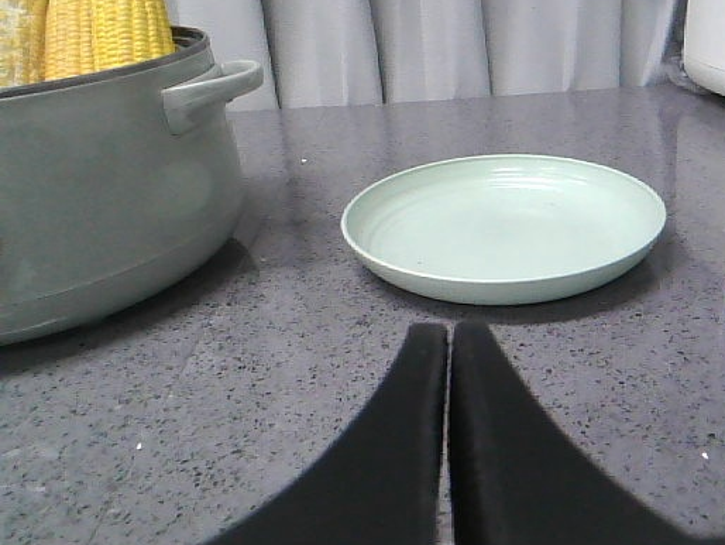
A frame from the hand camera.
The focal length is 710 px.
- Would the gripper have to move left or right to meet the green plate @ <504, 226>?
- Right
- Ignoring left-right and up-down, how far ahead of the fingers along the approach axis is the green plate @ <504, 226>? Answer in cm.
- Roughly 32.3 cm
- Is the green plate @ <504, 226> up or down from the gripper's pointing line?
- Down
